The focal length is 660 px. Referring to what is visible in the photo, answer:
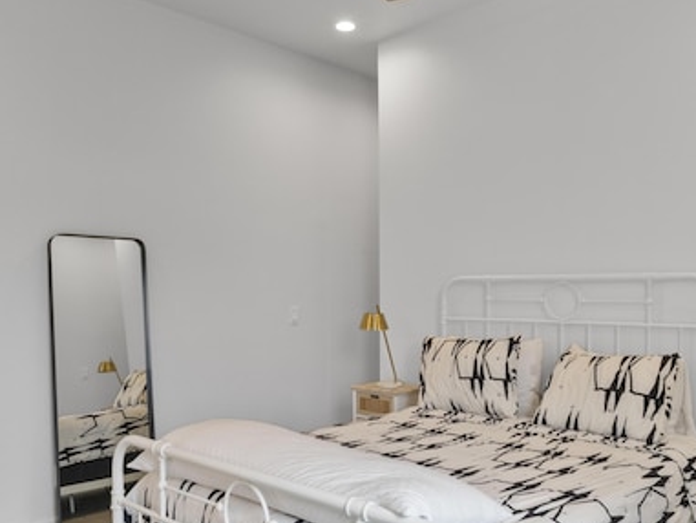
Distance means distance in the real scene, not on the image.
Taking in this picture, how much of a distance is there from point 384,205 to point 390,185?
0.14 metres

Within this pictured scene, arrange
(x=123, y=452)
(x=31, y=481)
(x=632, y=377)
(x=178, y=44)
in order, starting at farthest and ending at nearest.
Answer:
(x=178, y=44), (x=31, y=481), (x=632, y=377), (x=123, y=452)

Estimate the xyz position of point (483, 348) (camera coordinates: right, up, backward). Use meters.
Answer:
(0.71, -0.45, -3.43)

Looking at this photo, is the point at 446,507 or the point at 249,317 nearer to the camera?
the point at 446,507

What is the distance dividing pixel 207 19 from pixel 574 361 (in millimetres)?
2952

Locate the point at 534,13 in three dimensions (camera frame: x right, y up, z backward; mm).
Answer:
(1032, 1368, -3603)

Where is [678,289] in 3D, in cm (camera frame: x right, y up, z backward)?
(155, -13, -304)

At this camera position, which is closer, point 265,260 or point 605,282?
point 605,282

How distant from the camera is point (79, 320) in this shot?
3542 mm

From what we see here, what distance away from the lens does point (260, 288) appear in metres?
4.45

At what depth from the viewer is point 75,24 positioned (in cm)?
358

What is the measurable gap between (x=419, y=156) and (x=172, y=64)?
5.21ft

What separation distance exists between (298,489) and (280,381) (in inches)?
114

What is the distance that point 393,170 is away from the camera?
14.2 feet

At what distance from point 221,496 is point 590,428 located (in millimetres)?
1665

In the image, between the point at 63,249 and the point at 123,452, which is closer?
the point at 123,452

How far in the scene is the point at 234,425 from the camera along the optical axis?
2.29 meters

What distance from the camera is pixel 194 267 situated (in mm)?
4106

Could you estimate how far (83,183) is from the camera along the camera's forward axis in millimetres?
3608

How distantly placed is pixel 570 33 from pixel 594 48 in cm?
17

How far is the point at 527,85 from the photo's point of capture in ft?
11.9

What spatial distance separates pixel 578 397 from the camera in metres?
2.97

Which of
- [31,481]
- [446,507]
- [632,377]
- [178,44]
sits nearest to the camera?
[446,507]
